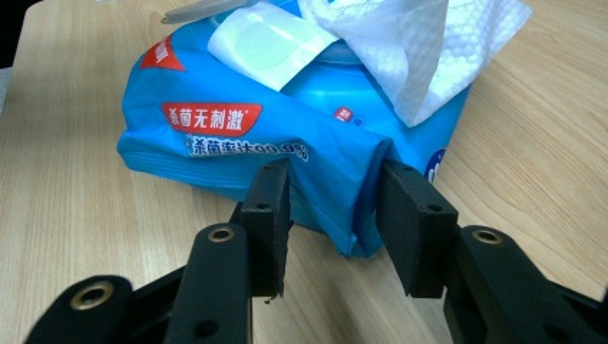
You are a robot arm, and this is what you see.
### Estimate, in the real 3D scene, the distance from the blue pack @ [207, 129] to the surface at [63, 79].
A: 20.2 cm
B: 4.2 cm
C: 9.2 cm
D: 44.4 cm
A

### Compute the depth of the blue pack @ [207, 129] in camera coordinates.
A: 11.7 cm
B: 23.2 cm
A

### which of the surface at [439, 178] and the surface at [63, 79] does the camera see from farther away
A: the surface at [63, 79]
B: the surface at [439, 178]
A

